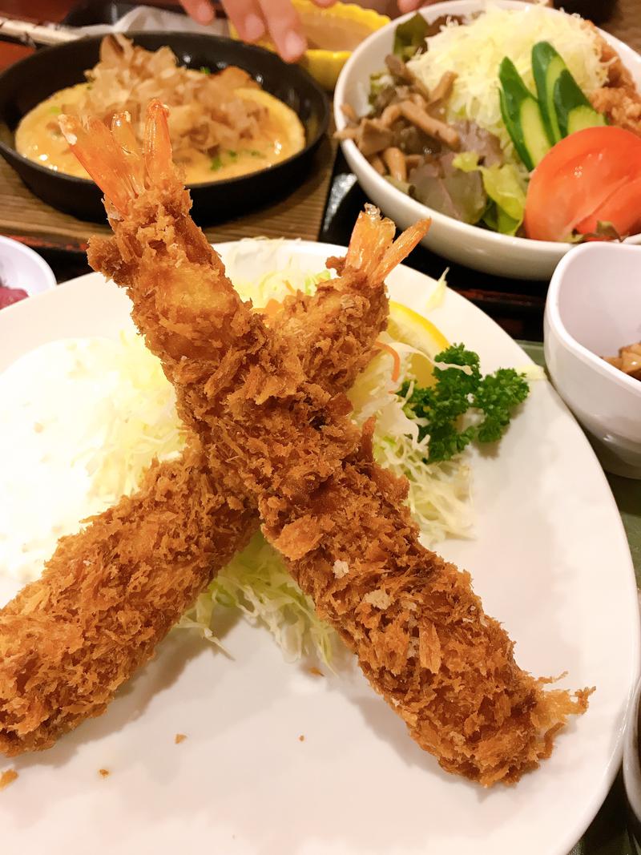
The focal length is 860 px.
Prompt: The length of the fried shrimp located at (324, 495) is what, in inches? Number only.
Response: 7.6

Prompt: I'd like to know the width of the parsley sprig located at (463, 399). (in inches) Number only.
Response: 1.4

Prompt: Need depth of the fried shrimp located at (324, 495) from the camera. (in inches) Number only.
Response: 8.4

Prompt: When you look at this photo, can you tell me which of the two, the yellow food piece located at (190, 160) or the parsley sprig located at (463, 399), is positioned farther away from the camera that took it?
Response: yellow food piece

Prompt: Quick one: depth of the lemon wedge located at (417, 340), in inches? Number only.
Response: 11.0

